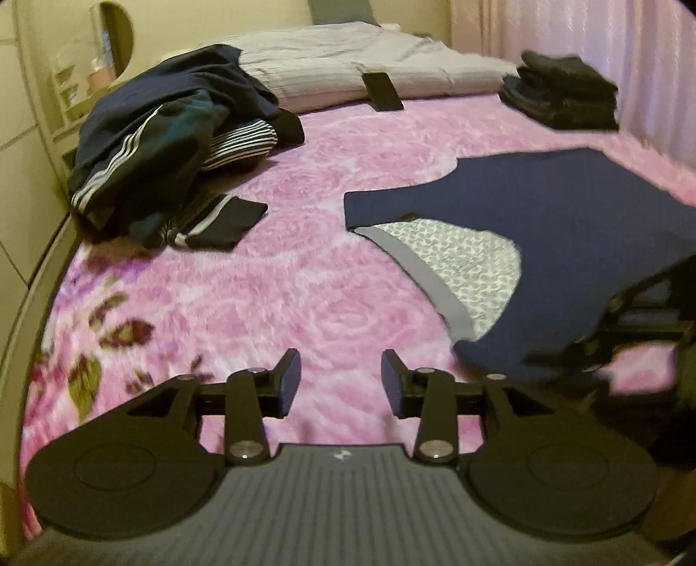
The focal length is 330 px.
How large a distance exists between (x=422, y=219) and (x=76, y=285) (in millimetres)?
450

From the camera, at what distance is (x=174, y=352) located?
239mm

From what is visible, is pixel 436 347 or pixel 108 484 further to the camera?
pixel 436 347

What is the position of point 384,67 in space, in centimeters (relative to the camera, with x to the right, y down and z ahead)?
(12.8, -61.7, 79.2)

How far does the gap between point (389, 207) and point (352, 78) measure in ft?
1.99

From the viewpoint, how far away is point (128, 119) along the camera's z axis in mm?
348

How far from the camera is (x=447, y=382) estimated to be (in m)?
0.09

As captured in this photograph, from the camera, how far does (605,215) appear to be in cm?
32.9

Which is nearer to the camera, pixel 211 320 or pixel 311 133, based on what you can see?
pixel 211 320

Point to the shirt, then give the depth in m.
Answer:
(566, 227), 0.316 m

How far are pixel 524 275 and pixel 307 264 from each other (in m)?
0.21

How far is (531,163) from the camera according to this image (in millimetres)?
463

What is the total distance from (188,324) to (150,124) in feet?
0.89

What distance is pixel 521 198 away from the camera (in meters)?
0.37

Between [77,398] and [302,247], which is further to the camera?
[302,247]

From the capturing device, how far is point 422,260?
0.968 feet

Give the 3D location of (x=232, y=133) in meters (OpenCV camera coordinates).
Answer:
(-0.169, -0.227, 0.449)

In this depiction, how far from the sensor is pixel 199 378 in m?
0.22
